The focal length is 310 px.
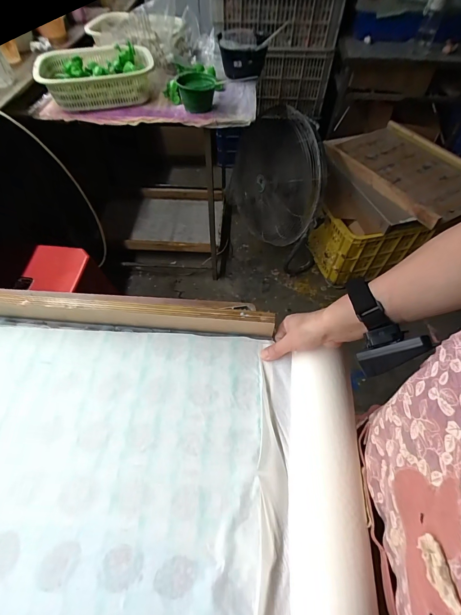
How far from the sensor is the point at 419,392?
0.776 feet

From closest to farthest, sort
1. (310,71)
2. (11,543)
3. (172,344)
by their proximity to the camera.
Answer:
(11,543) → (172,344) → (310,71)

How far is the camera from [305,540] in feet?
1.017

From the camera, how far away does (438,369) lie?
0.219m

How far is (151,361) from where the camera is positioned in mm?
435

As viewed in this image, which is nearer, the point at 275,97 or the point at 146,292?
the point at 146,292

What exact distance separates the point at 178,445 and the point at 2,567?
19.9cm

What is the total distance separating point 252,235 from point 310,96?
0.837 meters

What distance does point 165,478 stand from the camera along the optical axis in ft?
1.159

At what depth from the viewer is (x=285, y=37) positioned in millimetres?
1438

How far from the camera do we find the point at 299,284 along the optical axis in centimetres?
145.7

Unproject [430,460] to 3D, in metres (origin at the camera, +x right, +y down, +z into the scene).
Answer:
(0.143, 0.110, 0.222)

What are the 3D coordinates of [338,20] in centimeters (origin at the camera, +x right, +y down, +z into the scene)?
(50.9, -134.6, 145.9)

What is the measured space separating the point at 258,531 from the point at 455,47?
1.994 m

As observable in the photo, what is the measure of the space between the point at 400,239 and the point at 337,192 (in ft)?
1.044

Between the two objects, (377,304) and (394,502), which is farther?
(377,304)

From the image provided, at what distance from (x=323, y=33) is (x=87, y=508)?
2.000 m

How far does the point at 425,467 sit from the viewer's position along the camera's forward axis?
0.227 meters

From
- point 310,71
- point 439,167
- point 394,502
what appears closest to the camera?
point 394,502

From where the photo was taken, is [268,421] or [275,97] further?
[275,97]

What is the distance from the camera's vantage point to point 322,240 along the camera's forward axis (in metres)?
1.410

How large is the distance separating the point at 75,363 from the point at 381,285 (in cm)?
40.6

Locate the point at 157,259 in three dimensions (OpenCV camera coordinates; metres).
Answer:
(-0.350, -0.233, 1.497)
